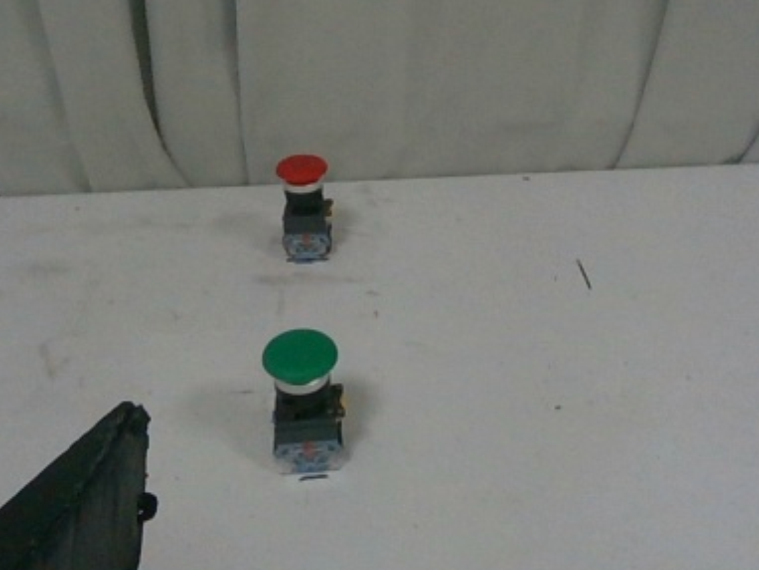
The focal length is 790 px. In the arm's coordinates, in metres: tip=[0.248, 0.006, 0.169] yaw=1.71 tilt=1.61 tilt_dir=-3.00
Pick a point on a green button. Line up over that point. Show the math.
Green button: at (301, 356)
Going straight down, the gripper lands: below the image
Offset right in the image ≈ -0.051 m
Offset up in the image ≈ 0.239 m
Image right, in the arm's axes = (cos(yaw), sin(yaw)) = (cos(1.71), sin(1.71)) = (-0.139, 0.990)
Image up, in the arm's axes = (-sin(yaw), cos(yaw)) = (-0.990, -0.139)
Move = offset right × image right + offset up × image up = -0.051 × (-0.139, 0.990) + 0.239 × (-0.990, -0.139) = (-0.230, -0.084) m
Target = tip + move = (0.248, 0.006) + (-0.230, -0.084) = (0.018, -0.078) m
Distance to move = √((-0.230)² + (-0.084)²) = 0.245 m
Lined up already (within 0.02 m)? 0.245 ≥ 0.02, so no
